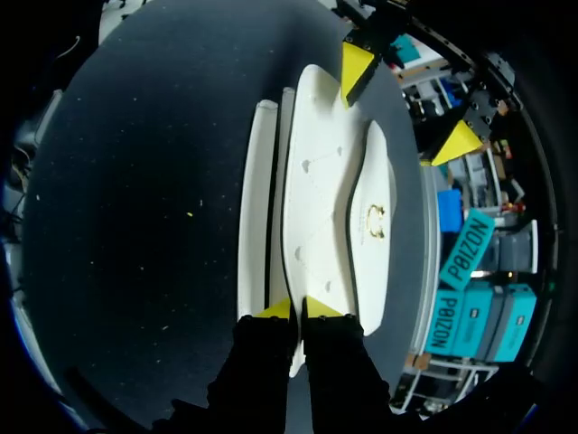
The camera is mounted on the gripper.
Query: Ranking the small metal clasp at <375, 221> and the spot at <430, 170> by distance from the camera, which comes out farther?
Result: Probably the spot at <430, 170>.
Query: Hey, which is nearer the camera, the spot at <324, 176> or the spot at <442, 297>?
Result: The nearer one is the spot at <324, 176>.
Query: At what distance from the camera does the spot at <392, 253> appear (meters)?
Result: About 0.284 m.
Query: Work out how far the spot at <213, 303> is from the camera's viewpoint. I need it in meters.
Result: Estimated at 0.110 m.
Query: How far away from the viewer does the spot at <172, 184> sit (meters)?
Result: About 0.097 m from the camera.
